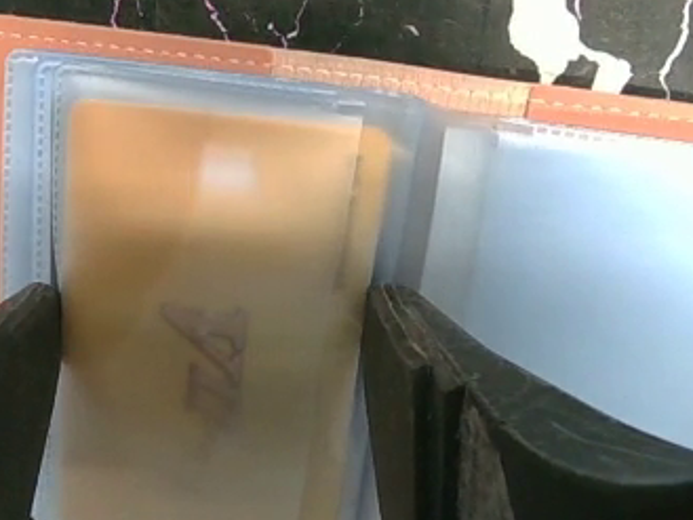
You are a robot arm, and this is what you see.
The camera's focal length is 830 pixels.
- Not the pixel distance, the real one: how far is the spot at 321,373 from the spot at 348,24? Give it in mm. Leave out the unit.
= 61
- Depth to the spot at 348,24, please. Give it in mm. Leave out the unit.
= 139
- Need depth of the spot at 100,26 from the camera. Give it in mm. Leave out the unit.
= 142
